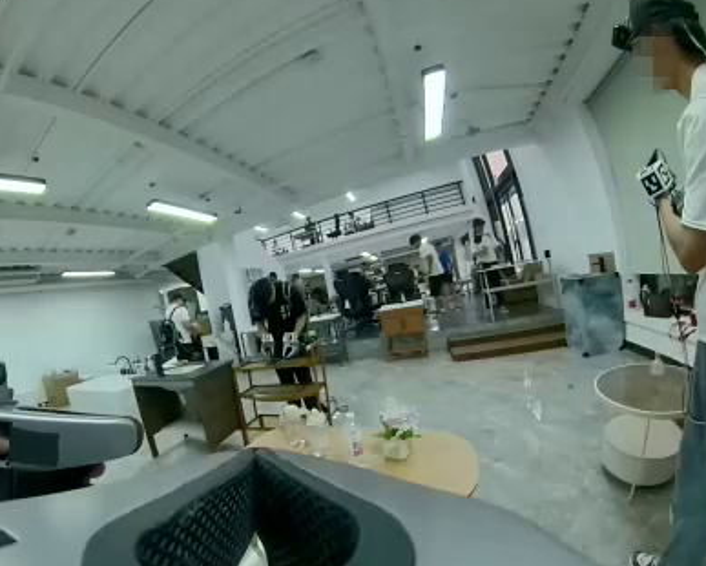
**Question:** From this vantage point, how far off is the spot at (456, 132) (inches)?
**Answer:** about 144.6 in

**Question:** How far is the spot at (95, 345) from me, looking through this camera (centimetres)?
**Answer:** about 387.2 cm

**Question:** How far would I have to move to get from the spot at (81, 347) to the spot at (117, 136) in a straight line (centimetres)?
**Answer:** about 471.1 cm

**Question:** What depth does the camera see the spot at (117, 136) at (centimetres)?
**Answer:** about 170.2 cm

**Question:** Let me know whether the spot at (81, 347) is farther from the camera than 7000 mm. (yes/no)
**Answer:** no

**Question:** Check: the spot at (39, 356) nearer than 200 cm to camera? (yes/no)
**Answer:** no

